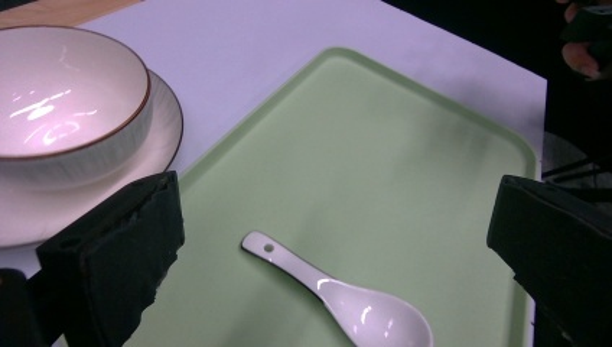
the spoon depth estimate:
8.0 inches
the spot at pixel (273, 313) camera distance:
7.8 inches
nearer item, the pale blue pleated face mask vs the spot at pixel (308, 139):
no pale blue pleated face mask in view
